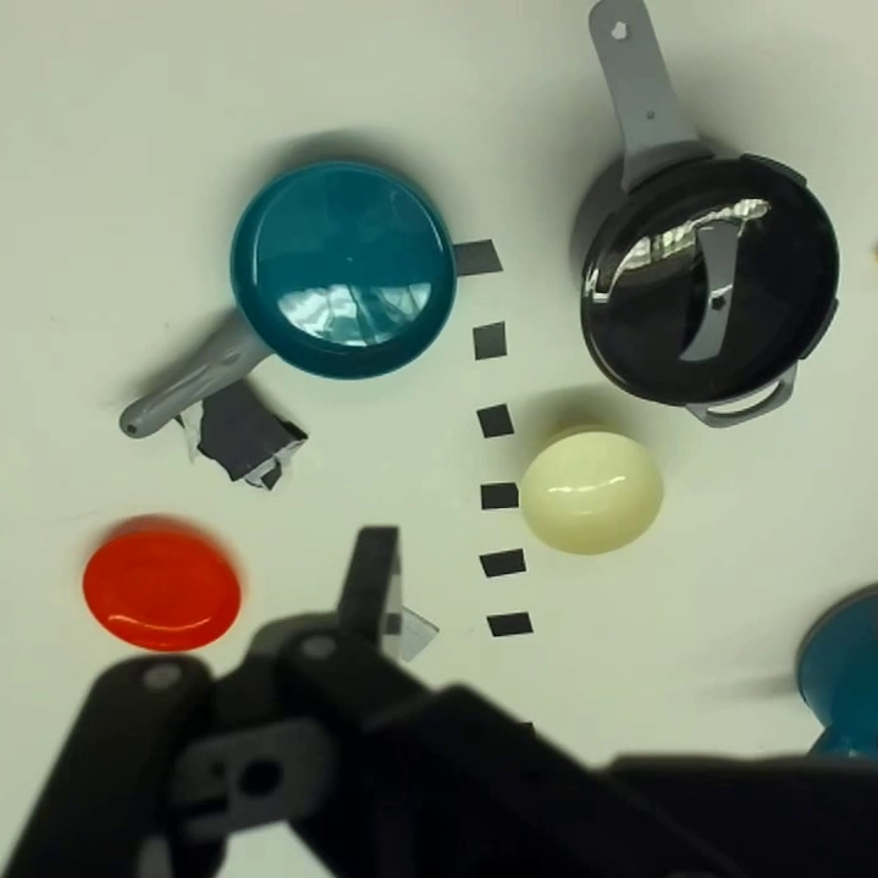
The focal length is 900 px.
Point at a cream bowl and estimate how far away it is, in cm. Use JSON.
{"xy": [592, 490], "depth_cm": 52.0}
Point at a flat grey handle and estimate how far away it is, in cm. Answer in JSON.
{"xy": [636, 92], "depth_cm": 37.1}
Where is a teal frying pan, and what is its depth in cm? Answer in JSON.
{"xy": [343, 263], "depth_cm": 47.0}
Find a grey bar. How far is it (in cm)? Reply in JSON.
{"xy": [718, 263], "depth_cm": 38.0}
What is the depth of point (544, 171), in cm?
45.2
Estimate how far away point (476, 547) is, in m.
0.566
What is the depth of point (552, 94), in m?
0.434
